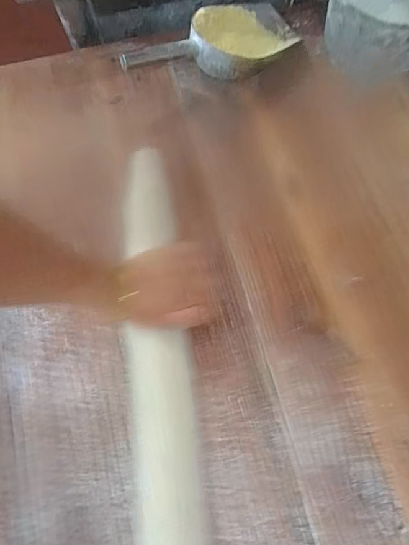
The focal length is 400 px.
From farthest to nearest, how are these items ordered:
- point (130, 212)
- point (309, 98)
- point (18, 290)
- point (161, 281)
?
point (309, 98)
point (130, 212)
point (161, 281)
point (18, 290)

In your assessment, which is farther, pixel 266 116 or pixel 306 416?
pixel 266 116

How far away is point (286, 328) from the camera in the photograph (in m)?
0.483

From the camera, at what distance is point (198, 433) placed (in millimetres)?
451

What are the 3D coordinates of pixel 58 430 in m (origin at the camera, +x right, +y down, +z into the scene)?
(-0.161, 0.175, 0.460)

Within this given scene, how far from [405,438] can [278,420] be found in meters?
0.143

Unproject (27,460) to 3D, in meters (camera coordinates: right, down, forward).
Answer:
(-0.189, 0.203, 0.451)

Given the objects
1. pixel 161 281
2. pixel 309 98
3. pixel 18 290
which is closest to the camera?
pixel 18 290

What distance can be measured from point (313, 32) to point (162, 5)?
262mm

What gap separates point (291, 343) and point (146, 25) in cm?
62.1

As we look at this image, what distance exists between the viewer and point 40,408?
468 millimetres

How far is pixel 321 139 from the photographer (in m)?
0.555

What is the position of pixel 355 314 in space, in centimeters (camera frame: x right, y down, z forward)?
(18.8, 5.2, 48.4)

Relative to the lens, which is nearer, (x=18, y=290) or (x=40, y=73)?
(x=18, y=290)

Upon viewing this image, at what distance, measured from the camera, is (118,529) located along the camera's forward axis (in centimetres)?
42.3

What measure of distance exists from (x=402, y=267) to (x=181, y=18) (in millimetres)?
581

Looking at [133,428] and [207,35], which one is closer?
[133,428]

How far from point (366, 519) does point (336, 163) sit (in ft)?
1.413

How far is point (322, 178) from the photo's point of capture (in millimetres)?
535

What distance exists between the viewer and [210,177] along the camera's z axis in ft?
1.788

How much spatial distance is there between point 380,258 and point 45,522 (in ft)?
1.594

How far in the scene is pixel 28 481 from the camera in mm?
444

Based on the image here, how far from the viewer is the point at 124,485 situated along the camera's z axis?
17.16 inches
